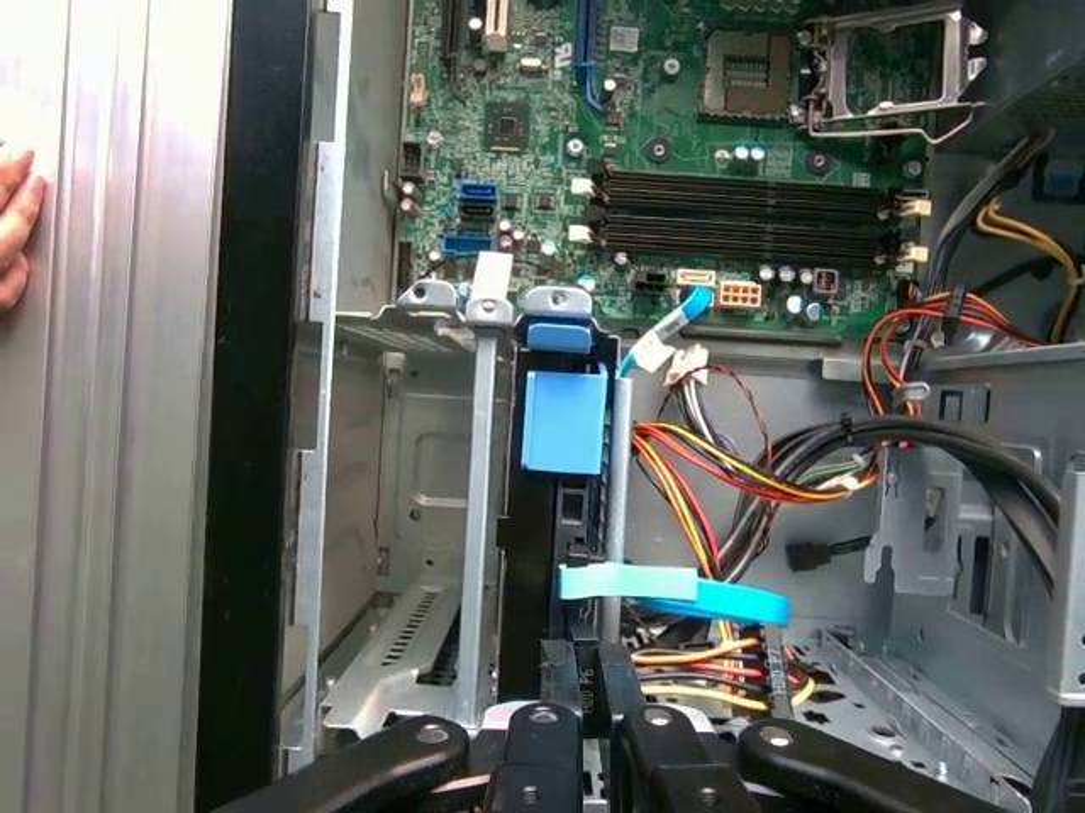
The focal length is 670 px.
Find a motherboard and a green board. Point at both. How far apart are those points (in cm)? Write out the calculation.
Motherboard: pixel (623, 144), depth: about 31.2 cm
Green board: pixel (641, 34), depth: about 31.1 cm
Offset across the image: about 5.3 cm
Depth offset = 31.2 - 31.1 = 0.1 cm
Straight-line distance = sqrt(offset across the image^2 + depth offset^2) = sqrt(5.3^2 + 0.1^2) = 5.3 cm
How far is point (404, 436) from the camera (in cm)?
33.1
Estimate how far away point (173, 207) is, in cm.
33.5
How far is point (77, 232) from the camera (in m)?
0.34
